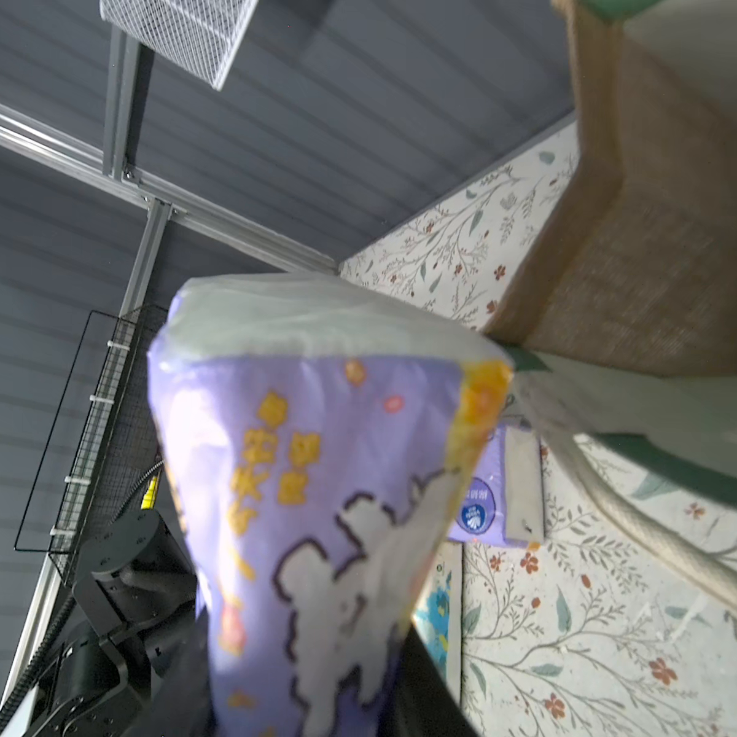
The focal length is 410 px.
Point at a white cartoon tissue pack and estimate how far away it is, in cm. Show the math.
Position in the image: (329, 484)
Edge pixels: (166, 460), (431, 564)
Size in pixels = √((431 − 166)² + (564 − 460)²) = 285 px
Actual size ≈ 4.2 cm
Distance from the camera = focal length × actual size ÷ size in pixels = 410 × 4.2 ÷ 285 = 6.0 cm
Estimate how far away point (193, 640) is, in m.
0.073
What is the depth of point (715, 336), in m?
0.245
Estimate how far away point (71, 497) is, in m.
0.653
